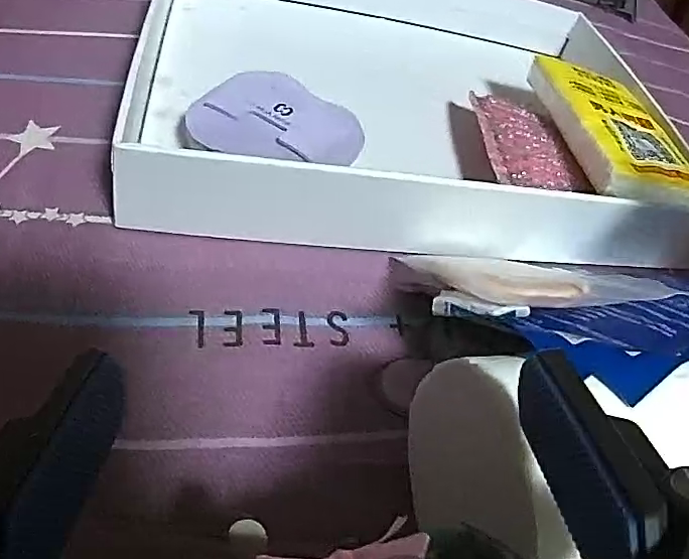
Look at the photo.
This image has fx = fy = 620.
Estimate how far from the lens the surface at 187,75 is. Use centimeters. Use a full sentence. The surface at 187,75 sits 27.3 centimeters from the camera.
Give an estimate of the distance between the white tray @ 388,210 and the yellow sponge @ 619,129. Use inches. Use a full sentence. The actual distance between the white tray @ 388,210 and the yellow sponge @ 619,129 is close to 5.1 inches.
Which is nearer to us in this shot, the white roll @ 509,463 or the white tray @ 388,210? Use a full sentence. Looking at the white roll @ 509,463 and the white tray @ 388,210, what sits nearer the lens is the white roll.
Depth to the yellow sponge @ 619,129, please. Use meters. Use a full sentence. From the lens, the yellow sponge @ 619,129 is about 0.262 meters away.
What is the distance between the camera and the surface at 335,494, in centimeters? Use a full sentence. The z-distance from the camera to the surface at 335,494 is 17.2 centimeters.
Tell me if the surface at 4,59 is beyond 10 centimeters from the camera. yes
